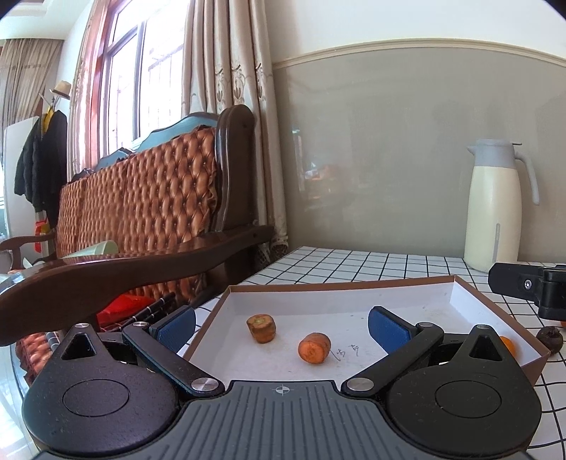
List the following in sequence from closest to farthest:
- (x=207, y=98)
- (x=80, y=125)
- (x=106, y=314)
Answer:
(x=106, y=314) < (x=207, y=98) < (x=80, y=125)

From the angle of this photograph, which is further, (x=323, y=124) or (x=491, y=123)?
(x=323, y=124)

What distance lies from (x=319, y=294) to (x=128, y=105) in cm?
176.2

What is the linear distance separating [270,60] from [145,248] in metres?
0.661

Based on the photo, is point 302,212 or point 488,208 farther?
point 302,212

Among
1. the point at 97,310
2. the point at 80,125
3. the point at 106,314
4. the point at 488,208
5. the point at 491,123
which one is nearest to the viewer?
the point at 97,310

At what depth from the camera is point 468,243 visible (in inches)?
17.87

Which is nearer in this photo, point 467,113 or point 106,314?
point 467,113

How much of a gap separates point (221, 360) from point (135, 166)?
2.648 feet

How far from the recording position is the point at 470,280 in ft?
1.303

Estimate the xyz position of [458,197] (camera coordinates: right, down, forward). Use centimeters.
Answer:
(41.7, -11.1, 52.1)

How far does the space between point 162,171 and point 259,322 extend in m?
0.608

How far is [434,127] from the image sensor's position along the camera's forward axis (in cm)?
51.2

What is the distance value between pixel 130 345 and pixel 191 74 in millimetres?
901

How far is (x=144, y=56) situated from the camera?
110.0 centimetres

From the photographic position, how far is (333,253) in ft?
2.056

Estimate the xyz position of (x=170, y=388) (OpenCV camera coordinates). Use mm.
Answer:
(-29, 37, 56)

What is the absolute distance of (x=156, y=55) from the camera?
107.5 centimetres

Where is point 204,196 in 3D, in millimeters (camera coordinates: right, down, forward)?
(-190, -115, 614)

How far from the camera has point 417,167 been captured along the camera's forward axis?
1.826 ft

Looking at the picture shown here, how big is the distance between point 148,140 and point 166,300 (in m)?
0.595

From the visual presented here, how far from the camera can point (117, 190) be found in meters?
0.856

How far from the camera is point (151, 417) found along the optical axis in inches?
1.75
